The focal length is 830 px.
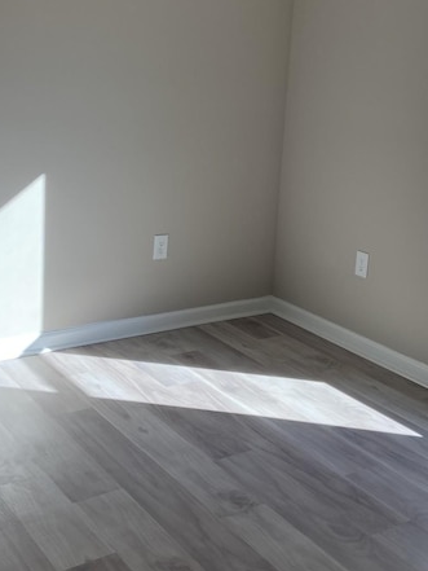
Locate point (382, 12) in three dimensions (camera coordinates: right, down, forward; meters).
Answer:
(0.73, -1.19, 3.55)

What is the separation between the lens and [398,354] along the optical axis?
12.2 feet

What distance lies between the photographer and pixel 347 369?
372 cm

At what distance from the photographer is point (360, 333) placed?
3.91 metres

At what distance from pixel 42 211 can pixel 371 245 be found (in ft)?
4.84

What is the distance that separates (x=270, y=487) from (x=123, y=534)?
1.76 ft

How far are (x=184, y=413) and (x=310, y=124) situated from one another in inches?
63.6

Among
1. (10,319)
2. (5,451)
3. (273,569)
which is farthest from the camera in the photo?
(10,319)

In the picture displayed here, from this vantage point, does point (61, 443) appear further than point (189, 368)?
No

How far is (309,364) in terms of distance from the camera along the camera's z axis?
12.3ft

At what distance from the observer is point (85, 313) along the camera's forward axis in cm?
378

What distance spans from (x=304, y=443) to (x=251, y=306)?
4.46ft

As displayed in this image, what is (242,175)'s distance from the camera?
4.09 m

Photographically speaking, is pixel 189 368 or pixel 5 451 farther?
pixel 189 368

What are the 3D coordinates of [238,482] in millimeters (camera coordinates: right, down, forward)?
(79, 630, 2767)

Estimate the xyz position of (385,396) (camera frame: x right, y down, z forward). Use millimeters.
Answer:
(700, 448, 3468)

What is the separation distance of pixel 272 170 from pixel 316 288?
63 centimetres

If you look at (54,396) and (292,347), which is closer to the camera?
(54,396)

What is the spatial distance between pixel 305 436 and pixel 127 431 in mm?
644

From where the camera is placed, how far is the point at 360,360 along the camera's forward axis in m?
3.83

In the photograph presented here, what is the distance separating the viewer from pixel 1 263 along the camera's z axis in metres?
3.47

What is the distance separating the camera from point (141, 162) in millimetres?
3738

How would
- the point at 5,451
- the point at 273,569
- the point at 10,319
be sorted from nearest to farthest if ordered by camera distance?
the point at 273,569, the point at 5,451, the point at 10,319
